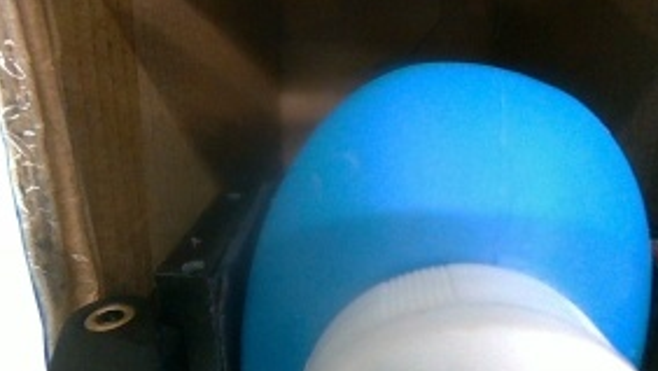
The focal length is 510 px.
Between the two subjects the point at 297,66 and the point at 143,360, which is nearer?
the point at 143,360

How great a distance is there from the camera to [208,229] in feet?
0.277

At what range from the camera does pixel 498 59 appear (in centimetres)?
21.7

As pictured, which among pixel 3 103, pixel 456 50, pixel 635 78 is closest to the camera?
pixel 3 103

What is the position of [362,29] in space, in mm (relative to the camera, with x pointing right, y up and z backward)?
(15, 68, -220)

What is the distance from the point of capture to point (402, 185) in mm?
69

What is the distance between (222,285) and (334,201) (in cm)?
2.0

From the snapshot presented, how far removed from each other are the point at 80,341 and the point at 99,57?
0.127ft

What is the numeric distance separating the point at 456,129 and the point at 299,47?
0.544ft

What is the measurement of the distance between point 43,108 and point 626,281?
0.265ft

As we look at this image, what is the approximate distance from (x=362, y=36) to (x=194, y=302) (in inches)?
6.79

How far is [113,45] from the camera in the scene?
78 mm

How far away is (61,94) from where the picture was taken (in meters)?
0.065

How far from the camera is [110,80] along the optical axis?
0.078 metres

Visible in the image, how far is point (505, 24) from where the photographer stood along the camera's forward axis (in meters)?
0.204

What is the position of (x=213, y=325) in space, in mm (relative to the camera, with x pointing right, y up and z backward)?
(-16, -20, -74)

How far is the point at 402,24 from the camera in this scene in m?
0.218

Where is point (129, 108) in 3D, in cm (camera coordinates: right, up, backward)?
(-3.2, 1.3, -8.5)

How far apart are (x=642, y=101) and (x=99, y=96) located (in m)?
0.105

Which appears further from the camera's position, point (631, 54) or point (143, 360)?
point (631, 54)

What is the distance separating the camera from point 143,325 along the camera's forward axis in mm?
67

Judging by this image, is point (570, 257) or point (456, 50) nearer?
point (570, 257)

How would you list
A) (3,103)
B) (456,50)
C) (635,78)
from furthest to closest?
(456,50) → (635,78) → (3,103)
